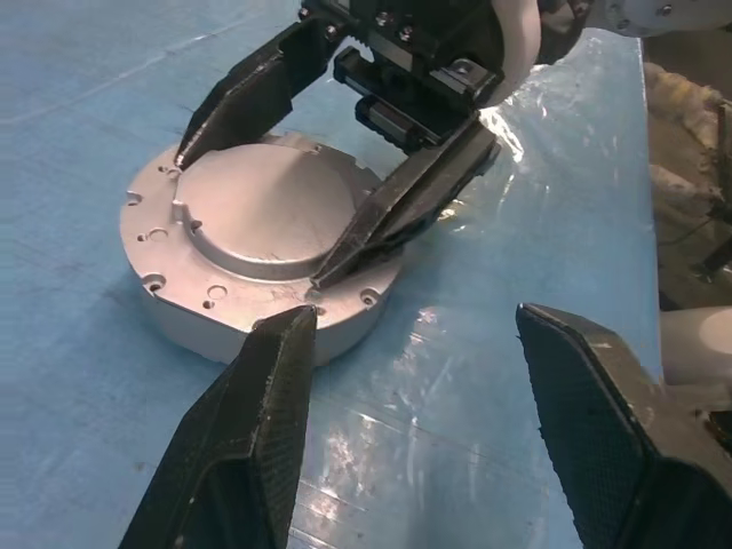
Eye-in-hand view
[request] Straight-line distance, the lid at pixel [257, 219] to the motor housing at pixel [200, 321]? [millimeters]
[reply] 35 mm or so.
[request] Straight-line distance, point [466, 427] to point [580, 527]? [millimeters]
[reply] 82 mm or so.
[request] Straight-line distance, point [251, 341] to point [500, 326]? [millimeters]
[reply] 132 mm or so.
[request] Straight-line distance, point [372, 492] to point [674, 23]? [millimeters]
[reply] 238 mm or so.
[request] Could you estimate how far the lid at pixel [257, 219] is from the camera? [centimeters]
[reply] I'd estimate 13.8 cm.
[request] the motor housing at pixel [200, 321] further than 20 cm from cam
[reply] no
